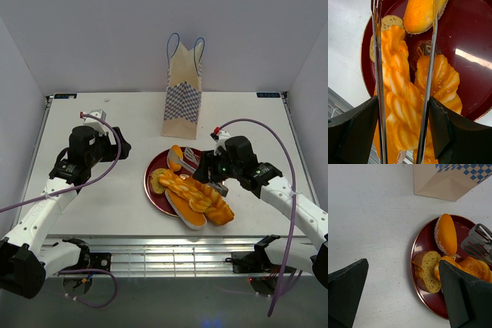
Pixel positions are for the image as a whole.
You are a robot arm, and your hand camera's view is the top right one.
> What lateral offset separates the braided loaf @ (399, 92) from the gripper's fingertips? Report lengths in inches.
About 0.4 inches to the left, I think.
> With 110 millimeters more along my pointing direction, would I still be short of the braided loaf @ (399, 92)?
No.
